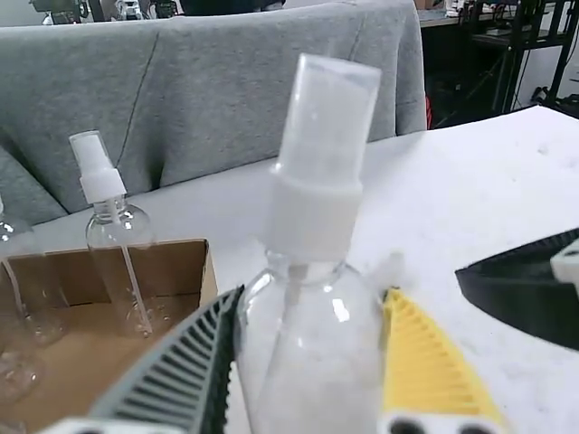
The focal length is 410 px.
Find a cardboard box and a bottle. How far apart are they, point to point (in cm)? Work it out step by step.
Cardboard box: at (91, 357), depth ≈ 27.8 cm
Bottle: at (119, 232), depth ≈ 27.1 cm
Difference across the image ≈ 8.8 cm
Depth difference = 27.8 - 27.1 = 0.7 cm
Straight-line distance = sqrt(difference across the image^2 + depth difference^2) = sqrt(8.8^2 + 0.7^2) = 8.8 cm
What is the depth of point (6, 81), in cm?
38.3
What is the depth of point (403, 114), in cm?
58.1
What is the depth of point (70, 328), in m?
0.302
